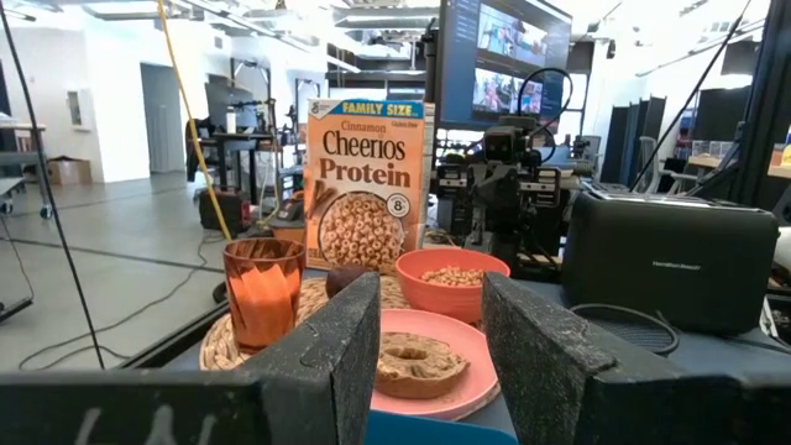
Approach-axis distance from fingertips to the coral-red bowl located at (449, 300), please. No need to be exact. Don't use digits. Thirty-three centimetres
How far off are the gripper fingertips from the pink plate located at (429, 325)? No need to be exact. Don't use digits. Thirty-eight centimetres
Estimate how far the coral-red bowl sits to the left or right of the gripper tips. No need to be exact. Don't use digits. Right five centimetres
